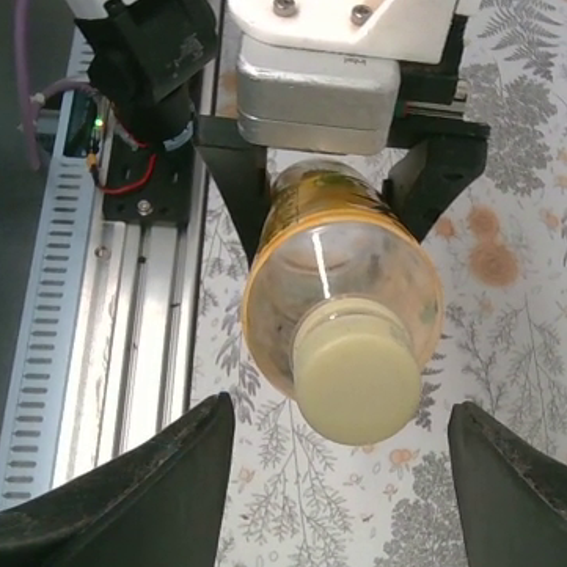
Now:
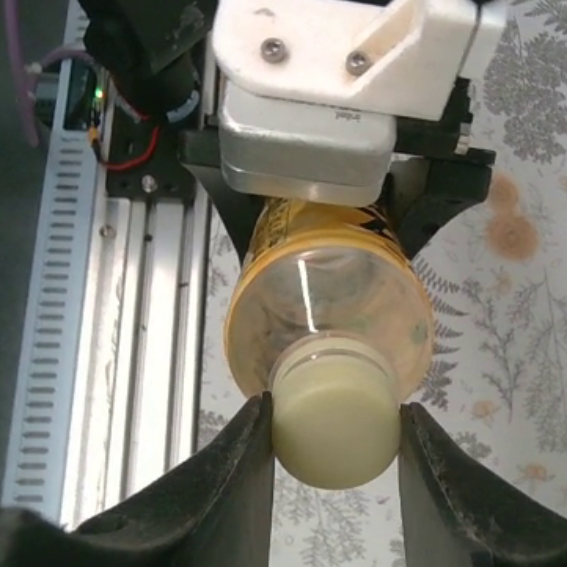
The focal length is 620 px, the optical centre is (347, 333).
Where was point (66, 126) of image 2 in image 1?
[66, 153]
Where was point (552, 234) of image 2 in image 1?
[532, 263]
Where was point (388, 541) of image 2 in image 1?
[372, 558]
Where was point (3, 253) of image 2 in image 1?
[0, 271]
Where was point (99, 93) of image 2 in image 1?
[99, 122]
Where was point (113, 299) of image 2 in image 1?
[106, 317]
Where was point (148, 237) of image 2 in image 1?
[142, 259]
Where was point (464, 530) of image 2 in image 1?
on the gripper
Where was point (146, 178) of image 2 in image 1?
[142, 202]
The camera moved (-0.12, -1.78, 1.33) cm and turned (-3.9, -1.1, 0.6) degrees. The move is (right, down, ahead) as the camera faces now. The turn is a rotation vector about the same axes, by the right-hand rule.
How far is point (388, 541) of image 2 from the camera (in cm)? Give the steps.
Match in image 1: (372, 558)
Lens distortion: small
With the camera's turn undone = (372, 558) rotated by (3.9, 1.1, -0.6) degrees = (385, 511)
Shift in y = 511 - 541 = -30 px
Pixels from centre = 511 - 333 = 178 px
Depth = (focal length × move down - pixels from centre × move ahead) / shift = (620 × (-1.78) - 178 × 1.33) / (-30) = (-1103.6 - 236.74) / (-30) = -1340.34 / (-30) = 44.7 cm
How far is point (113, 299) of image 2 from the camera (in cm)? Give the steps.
Match in image 1: (106, 317)
Lens distortion: small
With the camera's turn undone = (106, 317) rotated by (3.9, 1.1, -0.6) degrees = (118, 277)
Shift in y = 277 - 299 = -22 px
Pixels from centre = 277 - 333 = -56 px
Depth = (focal length × move down - pixels from centre × move ahead) / shift = (620 × (-1.78) - (-56) × 1.33) / (-22) = (-1103.6 - (-74.48)) / (-22) = -1029.12 / (-22) = 46.8 cm
